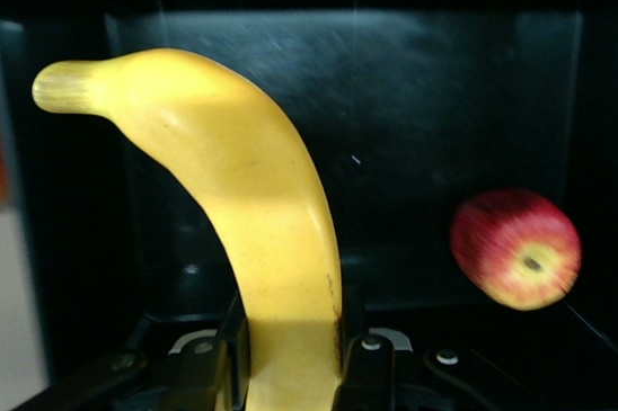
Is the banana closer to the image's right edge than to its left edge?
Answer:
No.
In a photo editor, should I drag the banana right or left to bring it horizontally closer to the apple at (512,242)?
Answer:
Right.
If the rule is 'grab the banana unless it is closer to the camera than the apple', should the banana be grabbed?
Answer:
No.
